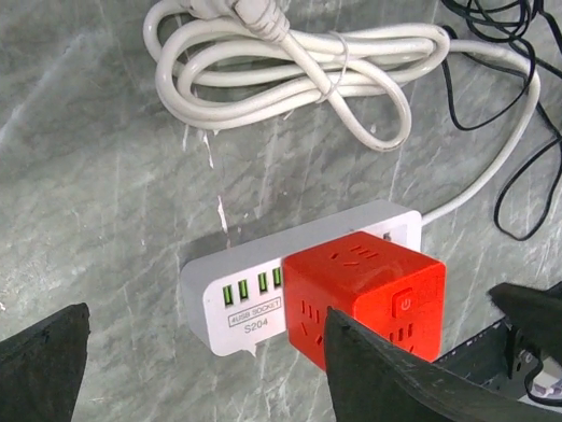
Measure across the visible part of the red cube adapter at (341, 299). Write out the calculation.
Physical size ≈ 8.0 cm
Edges: (286, 305), (442, 291)
Size in the image = sqrt((442 - 286)^2 + (305 - 291)^2) = 157 px
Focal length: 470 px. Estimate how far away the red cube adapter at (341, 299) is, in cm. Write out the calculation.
Distance from the camera = focal length * physical size / size in the image = 470 * 8.0 / 157 = 23.9 cm
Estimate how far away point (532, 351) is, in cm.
47.7
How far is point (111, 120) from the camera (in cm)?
22.1
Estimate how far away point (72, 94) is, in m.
0.21
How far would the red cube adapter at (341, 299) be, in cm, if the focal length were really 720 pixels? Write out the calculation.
Distance from the camera = focal length * physical size / size in the image = 720 * 8.0 / 157 = 36.7 cm
